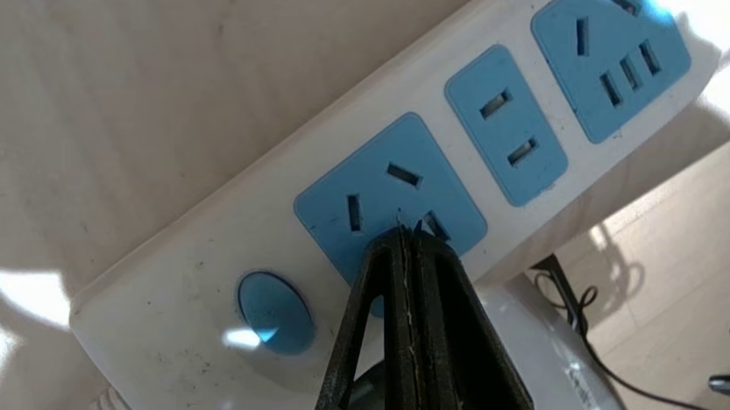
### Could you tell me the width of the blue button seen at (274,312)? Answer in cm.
1.5 cm

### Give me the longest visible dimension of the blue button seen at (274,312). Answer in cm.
2.4 cm

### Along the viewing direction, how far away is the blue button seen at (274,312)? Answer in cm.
14.6 cm

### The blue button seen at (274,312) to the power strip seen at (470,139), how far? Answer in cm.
6.7 cm

